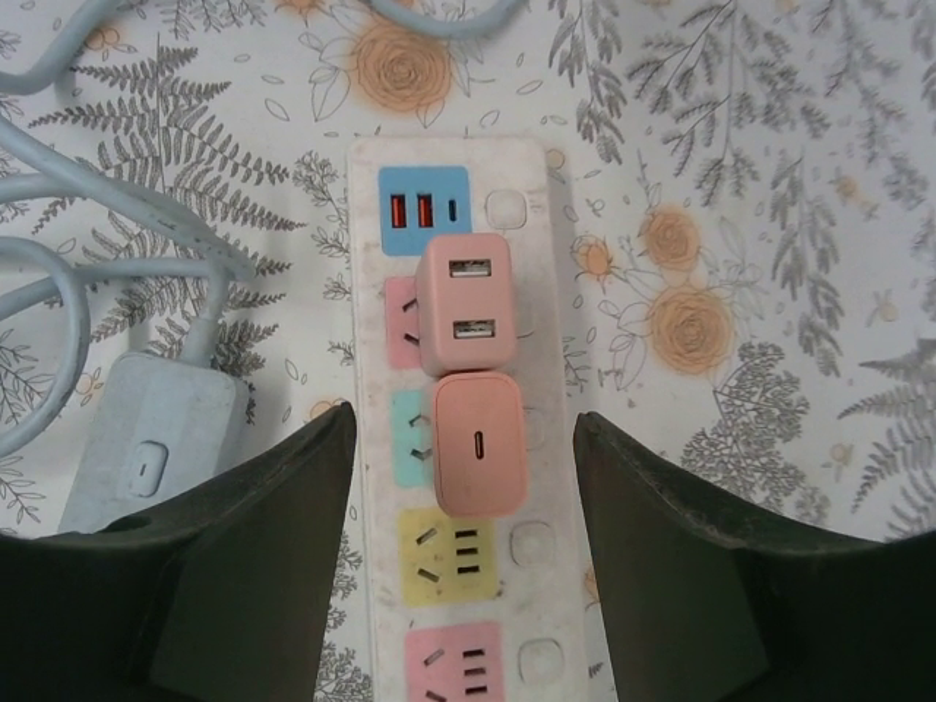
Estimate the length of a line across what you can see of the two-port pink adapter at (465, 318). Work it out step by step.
True span ~ 4.0 cm
Endpoints: (461, 234), (469, 370)
Span in pixels = sqrt((469 - 461)**2 + (370 - 234)**2) = 136 px
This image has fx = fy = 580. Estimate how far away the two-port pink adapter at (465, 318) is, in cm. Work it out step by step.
Depth = focal length * true span / span in pixels = 580 * 4.0 / 136 = 17.1 cm
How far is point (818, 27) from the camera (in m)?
0.29
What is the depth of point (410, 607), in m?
0.20
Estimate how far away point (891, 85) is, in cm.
29.1
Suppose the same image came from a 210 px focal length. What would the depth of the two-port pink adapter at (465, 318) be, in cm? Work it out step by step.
Depth = focal length * true span / span in pixels = 210 * 4.0 / 136 = 6.2 cm
